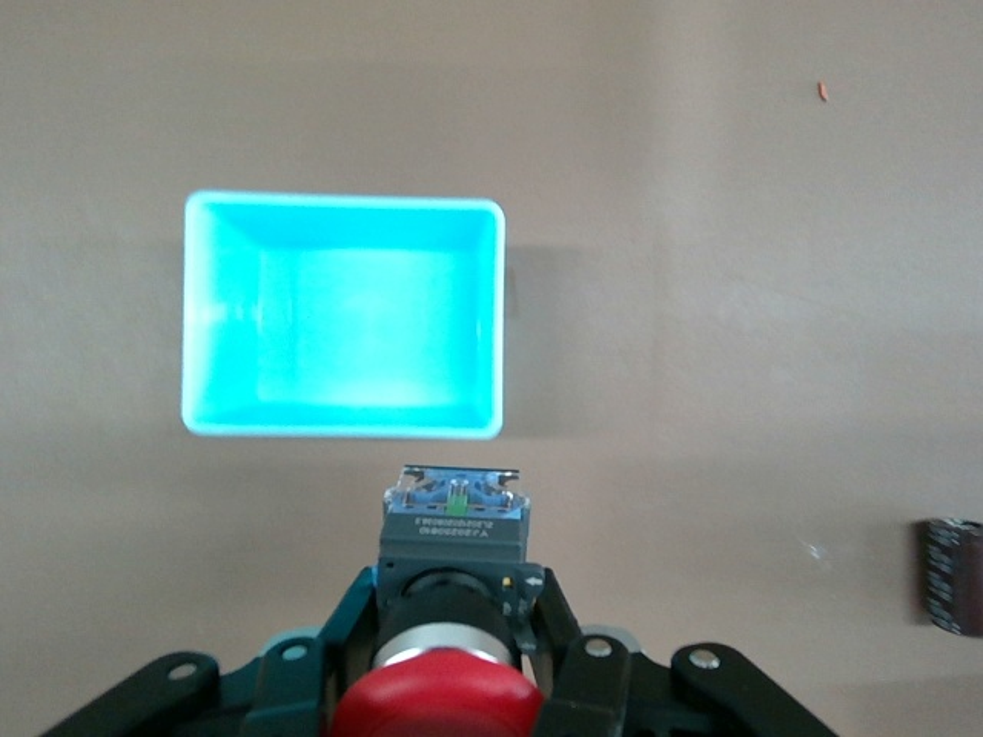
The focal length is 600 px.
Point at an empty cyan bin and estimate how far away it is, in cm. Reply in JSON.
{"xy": [340, 317], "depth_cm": 34.0}
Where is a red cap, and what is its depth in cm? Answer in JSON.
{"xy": [436, 700], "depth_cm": 10.0}
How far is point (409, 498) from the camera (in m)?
0.16
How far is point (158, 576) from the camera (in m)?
0.33
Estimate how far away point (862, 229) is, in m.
0.35
